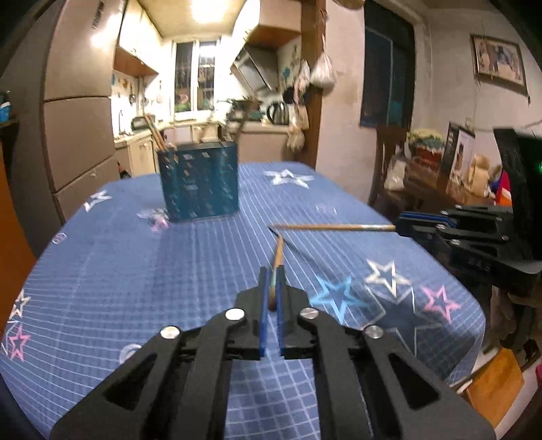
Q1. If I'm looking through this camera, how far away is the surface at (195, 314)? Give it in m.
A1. Maybe 0.204 metres.

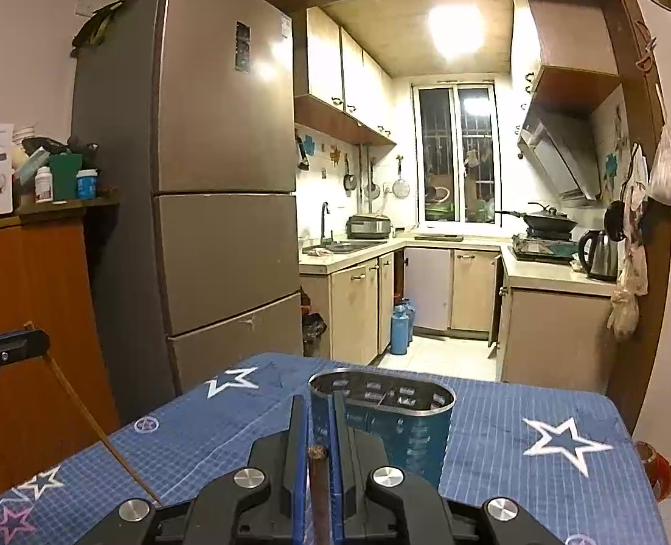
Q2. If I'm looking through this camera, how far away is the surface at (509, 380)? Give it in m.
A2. Maybe 1.446 metres.

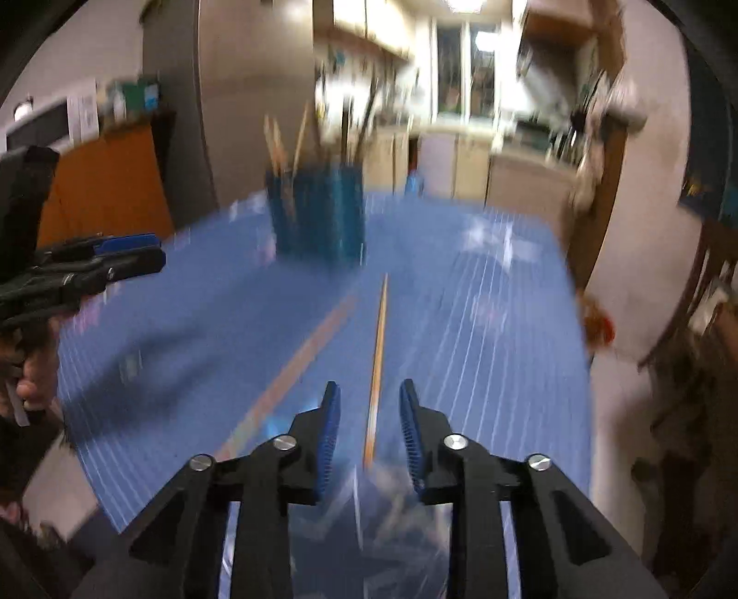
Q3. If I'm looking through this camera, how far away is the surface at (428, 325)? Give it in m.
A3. Maybe 0.295 metres.

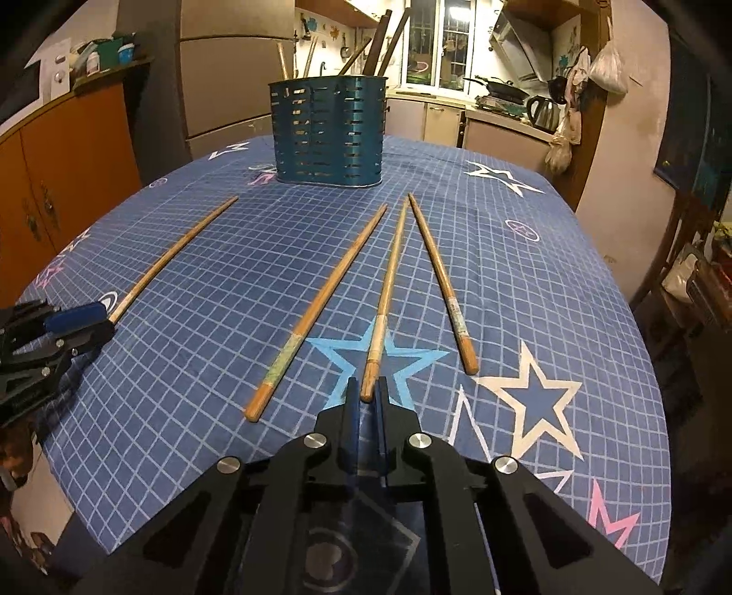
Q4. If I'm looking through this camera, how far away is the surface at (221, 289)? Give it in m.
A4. Maybe 0.183 metres.

